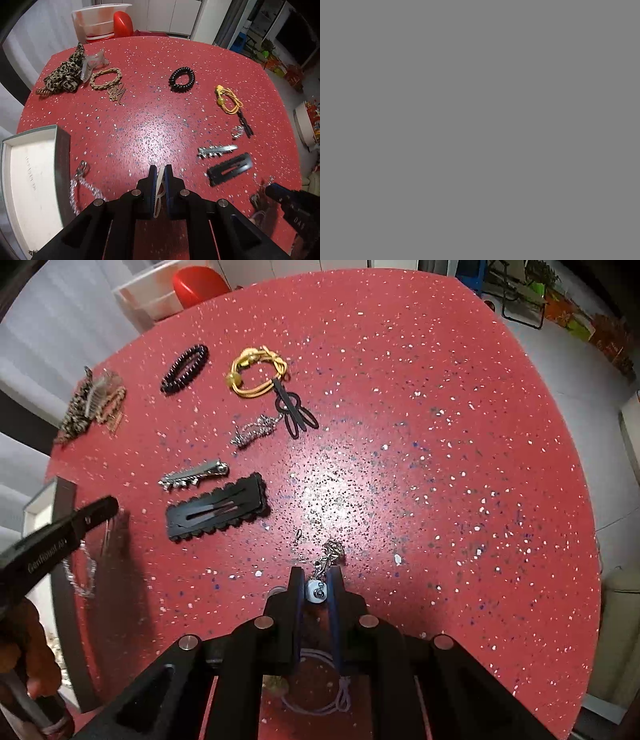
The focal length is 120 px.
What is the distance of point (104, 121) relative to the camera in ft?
0.528

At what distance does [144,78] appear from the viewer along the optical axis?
0.641ft

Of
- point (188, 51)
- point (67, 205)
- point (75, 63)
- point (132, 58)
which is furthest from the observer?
point (188, 51)

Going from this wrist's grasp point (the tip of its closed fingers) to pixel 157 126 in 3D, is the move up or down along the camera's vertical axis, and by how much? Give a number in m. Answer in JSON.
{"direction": "up", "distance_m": 0.048}

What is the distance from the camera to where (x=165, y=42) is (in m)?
0.253

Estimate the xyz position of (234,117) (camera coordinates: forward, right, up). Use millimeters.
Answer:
(193, 133, 35)

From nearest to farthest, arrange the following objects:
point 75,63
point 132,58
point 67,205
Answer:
point 67,205 < point 75,63 < point 132,58

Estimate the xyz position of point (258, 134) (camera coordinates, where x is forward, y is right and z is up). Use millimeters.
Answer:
(190, 193, 4)

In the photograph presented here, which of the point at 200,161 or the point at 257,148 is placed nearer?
the point at 200,161

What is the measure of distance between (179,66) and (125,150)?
191 mm

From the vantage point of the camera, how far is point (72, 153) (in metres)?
0.140

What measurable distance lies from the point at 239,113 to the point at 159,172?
176 millimetres

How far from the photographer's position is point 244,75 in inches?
9.99

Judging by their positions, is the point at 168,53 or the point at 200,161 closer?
the point at 200,161

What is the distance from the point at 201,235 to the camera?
0.140 ft

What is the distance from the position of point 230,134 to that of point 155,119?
0.405ft

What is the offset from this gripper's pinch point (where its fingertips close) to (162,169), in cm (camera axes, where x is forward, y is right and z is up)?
(1.4, 0.1, -0.5)

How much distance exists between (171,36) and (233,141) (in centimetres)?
170.9

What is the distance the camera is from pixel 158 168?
14.8cm

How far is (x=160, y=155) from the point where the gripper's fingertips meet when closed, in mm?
27

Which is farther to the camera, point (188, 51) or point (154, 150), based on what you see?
point (188, 51)

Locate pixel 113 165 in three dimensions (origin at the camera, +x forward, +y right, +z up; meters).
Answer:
(0.143, -0.059, -0.036)

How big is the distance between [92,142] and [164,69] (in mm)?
178

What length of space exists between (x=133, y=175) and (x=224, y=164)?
4.86 inches

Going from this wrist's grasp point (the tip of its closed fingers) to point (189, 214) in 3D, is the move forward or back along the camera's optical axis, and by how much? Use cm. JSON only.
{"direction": "back", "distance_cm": 7.2}

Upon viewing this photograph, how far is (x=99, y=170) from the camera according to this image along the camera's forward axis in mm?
138

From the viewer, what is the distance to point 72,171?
0.432 ft
